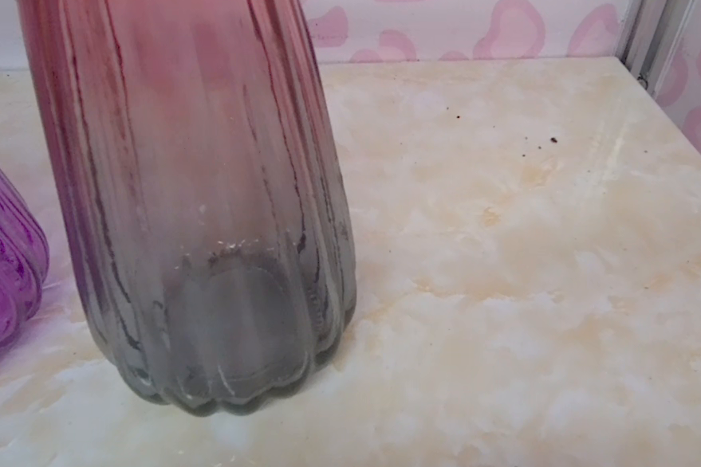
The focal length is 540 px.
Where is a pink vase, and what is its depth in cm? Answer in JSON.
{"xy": [164, 23], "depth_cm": 12.7}
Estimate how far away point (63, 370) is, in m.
0.22
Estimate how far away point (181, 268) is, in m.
0.16
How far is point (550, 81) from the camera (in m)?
0.40
